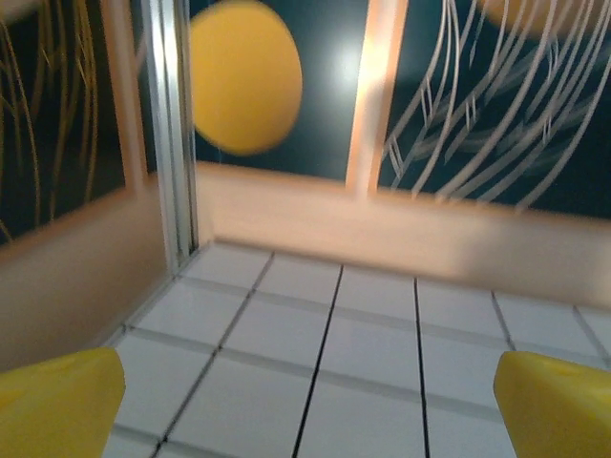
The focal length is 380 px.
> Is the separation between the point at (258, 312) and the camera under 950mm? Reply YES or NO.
YES
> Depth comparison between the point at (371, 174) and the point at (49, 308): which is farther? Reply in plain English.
I think the point at (371, 174).
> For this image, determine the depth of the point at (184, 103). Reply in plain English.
About 493mm.
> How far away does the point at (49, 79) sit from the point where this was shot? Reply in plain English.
The point at (49, 79) sits about 328mm away.
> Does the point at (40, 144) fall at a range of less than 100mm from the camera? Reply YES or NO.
NO
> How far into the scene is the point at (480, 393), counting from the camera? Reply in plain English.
Approximately 347mm.
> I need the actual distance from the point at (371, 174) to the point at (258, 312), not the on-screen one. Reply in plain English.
Close to 226mm.
